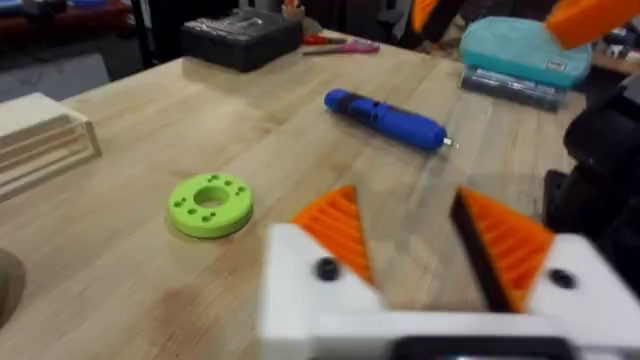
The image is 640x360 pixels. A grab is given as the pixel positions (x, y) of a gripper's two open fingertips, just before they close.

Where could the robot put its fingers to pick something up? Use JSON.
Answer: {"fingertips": [[200, 243], [254, 195]]}

